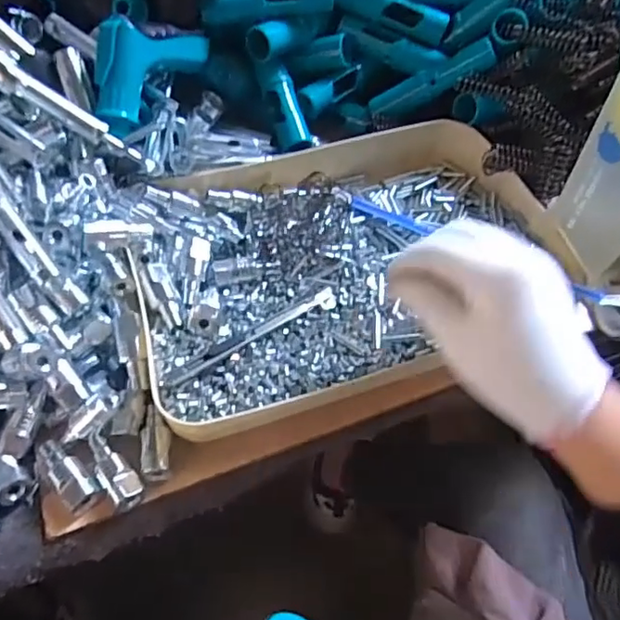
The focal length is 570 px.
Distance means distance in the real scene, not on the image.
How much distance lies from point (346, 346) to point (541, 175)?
0.221m

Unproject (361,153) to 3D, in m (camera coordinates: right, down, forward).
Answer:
(0.047, -0.142, 0.512)

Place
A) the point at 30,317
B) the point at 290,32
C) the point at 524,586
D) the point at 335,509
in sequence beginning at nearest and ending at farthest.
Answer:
the point at 30,317
the point at 524,586
the point at 290,32
the point at 335,509

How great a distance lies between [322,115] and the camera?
575mm

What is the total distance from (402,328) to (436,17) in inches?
12.75

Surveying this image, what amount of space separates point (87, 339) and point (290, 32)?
0.336 meters

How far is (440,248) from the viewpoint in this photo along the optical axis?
12.08 inches

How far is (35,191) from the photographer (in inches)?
16.90

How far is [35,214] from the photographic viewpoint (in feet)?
1.373

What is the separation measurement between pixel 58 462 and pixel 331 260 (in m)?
0.242

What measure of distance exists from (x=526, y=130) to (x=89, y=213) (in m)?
0.369

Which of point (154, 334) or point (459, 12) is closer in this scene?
point (154, 334)

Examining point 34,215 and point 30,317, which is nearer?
point 30,317

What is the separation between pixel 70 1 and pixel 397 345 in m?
0.423

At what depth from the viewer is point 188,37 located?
1.610 ft

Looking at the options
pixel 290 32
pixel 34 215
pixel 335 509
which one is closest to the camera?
pixel 34 215

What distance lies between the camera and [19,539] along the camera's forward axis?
0.356 m

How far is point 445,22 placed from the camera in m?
0.533

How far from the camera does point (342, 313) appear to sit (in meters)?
0.414

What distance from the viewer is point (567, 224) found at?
1.411ft

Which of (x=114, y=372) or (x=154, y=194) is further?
(x=154, y=194)

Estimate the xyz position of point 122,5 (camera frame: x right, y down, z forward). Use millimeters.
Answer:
(-160, -260, 483)

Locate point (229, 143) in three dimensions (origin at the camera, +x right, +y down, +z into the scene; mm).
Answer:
(-70, -146, 496)
